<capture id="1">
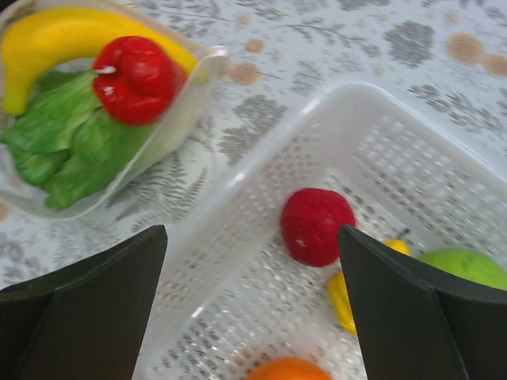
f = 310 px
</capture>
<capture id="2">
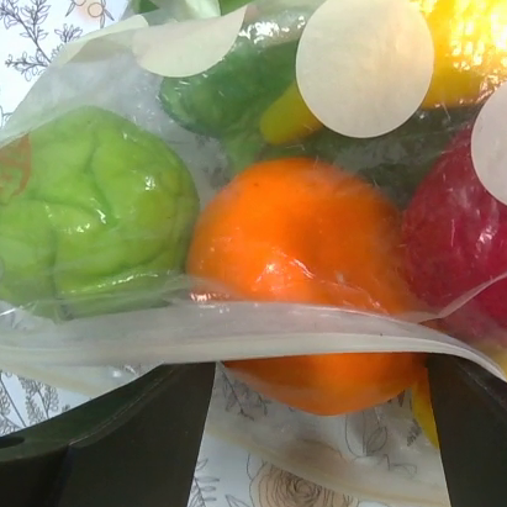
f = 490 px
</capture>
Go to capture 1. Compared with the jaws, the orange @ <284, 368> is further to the right in the image.
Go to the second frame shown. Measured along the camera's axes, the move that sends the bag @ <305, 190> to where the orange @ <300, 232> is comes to 0.00 meters to the left, 0.01 meters down and 0.00 meters forward.
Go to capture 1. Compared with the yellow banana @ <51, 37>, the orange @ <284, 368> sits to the right in the photo.
